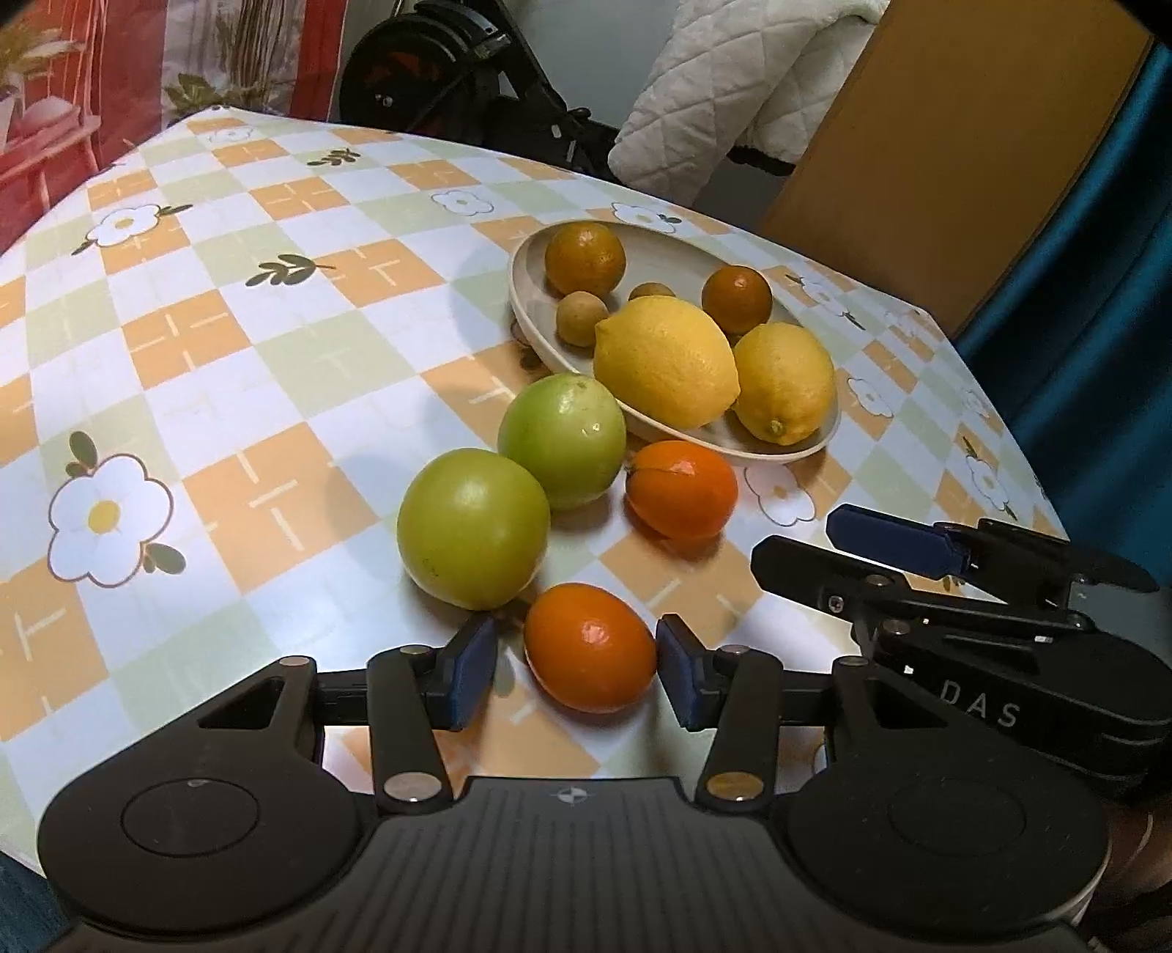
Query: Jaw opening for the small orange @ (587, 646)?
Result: 1.6 inches
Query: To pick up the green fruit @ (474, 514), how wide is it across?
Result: 1.7 inches
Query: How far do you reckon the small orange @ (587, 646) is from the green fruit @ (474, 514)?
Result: 1.8 inches
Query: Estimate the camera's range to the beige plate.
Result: 13.1 inches
